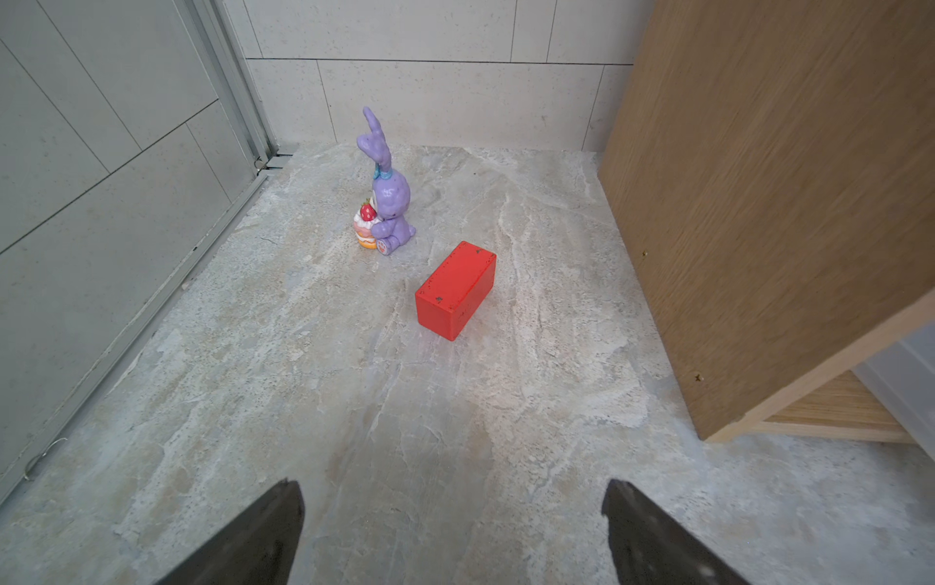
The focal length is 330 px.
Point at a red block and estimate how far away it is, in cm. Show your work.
Pixel: (453, 293)
Edges: (427, 328), (483, 249)
Apparent span = √((483 - 427)² + (328 - 249)²) = 97 px
Physical span ≈ 6.2 cm
Depth = focal length · physical span / apparent span = 330 · 6.2 / 97 = 21.1 cm
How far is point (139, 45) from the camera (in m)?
0.273
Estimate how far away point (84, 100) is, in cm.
23.9
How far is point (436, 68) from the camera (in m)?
0.342
